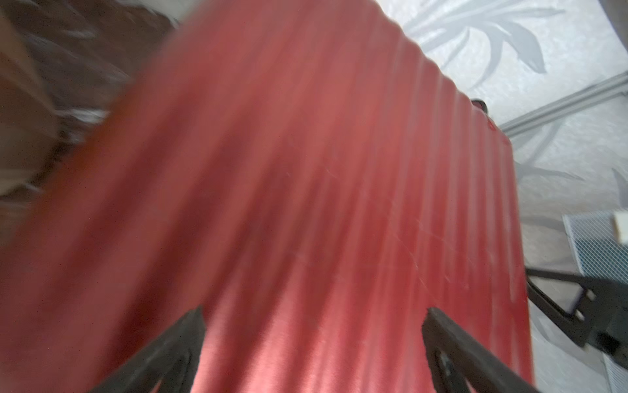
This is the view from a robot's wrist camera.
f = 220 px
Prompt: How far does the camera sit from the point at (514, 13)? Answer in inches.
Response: That's 14.9in.

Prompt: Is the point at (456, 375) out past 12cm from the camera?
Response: No.

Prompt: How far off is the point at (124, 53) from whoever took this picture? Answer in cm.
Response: Estimated at 31.9cm.

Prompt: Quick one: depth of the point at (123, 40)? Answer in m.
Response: It's about 0.322m away.

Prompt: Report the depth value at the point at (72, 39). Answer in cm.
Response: The camera is 29.4cm from the point at (72, 39).

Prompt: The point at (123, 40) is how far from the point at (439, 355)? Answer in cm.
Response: It comes to 48.6cm.

